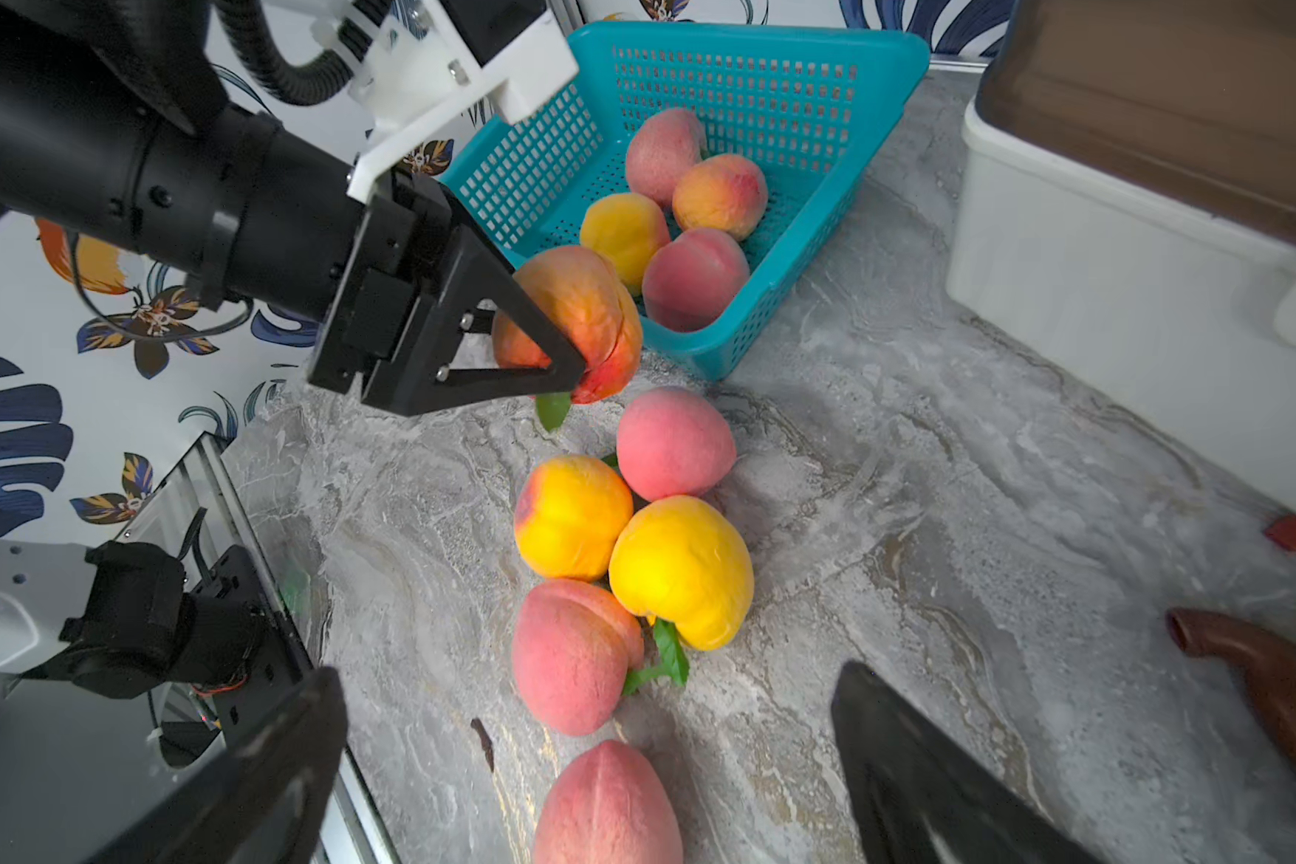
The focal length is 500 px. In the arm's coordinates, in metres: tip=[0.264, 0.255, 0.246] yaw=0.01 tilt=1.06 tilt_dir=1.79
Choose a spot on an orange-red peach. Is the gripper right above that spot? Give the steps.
Orange-red peach: pixel (598, 316)
Where the gripper would land: (741, 726)
Offset right in the image ~ -0.017 m
Offset up in the image ~ 0.133 m
Image right, in the arm's axes = (cos(yaw), sin(yaw)) = (cos(0.01), sin(0.01)) = (1.000, 0.010)
Image up, in the arm's axes = (-sin(yaw), cos(yaw)) = (-0.010, 1.000)
Move = offset right * image right + offset up * image up = -0.017 * (1.000, 0.010) + 0.133 * (-0.010, 1.000) = (-0.018, 0.133) m
New position = tip + move = (0.264, 0.255) + (-0.018, 0.133) = (0.246, 0.388) m
Length of the move = sqrt((-0.018)**2 + 0.133**2) = 0.134 m
Lined up (within 0.02 m)? 0.134 >= 0.02, so no
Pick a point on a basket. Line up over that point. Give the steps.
Basket: pixel (790, 93)
Where the gripper would land: (741, 726)
Offset right in the image ~ 0.107 m
Offset up in the image ~ 0.403 m
Image right, in the arm's axes = (cos(yaw), sin(yaw)) = (cos(0.01), sin(0.01)) = (1.000, 0.010)
Image up, in the arm's axes = (-sin(yaw), cos(yaw)) = (-0.010, 1.000)
Move = offset right * image right + offset up * image up = 0.107 * (1.000, 0.010) + 0.403 * (-0.010, 1.000) = (0.103, 0.404) m
New position = tip + move = (0.264, 0.255) + (0.103, 0.404) = (0.367, 0.659) m
Length of the move = sqrt(0.103**2 + 0.404**2) = 0.417 m
Already lined up (within 0.02 m)? 0.417 >= 0.02, so no
